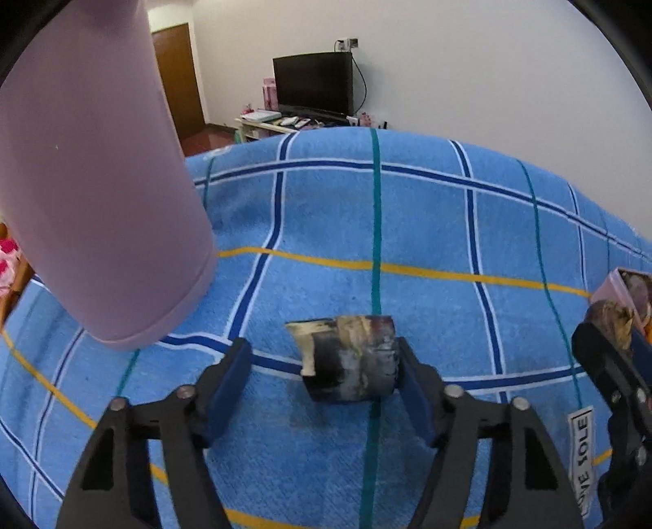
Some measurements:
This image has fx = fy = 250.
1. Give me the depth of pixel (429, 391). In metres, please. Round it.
approximately 0.07 metres
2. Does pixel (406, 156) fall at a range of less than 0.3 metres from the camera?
yes
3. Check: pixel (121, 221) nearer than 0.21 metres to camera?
yes
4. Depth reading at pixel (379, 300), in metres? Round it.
approximately 0.15 metres
